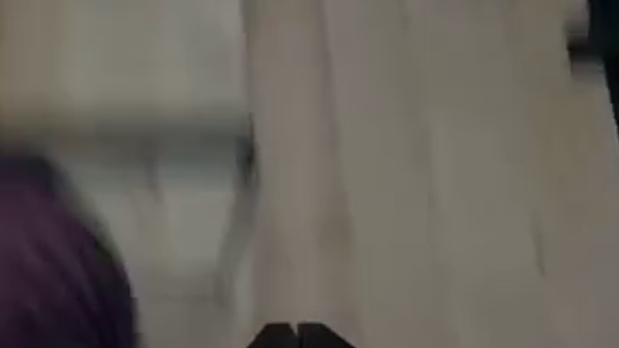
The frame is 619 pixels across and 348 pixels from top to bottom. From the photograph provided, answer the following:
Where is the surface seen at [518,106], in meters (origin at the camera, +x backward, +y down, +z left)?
(-0.400, -0.035, -0.111)

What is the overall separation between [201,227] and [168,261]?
23mm

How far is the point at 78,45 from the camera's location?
0.37 meters

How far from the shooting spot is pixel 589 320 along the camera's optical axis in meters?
0.36

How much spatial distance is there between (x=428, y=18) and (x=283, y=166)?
12.3 centimetres

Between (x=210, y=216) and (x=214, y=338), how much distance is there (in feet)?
0.20

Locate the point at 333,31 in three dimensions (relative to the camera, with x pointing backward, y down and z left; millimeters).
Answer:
(-398, -76, -12)

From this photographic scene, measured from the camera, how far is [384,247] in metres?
0.36

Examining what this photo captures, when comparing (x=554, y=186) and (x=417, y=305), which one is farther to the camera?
(x=554, y=186)

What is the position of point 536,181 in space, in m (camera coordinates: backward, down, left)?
(-0.385, 0.005, -0.117)

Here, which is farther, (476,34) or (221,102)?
(476,34)

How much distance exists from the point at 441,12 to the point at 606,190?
131 millimetres

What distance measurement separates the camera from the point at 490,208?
0.38 m

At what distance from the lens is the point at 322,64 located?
0.39 m

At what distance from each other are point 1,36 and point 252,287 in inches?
7.26

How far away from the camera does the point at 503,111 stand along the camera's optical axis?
1.304ft

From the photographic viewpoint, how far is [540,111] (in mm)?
401

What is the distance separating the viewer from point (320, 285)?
344 mm

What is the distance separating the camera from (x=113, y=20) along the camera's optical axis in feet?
1.24

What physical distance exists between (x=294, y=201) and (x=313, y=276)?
0.128 ft

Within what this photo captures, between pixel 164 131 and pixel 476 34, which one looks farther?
pixel 476 34
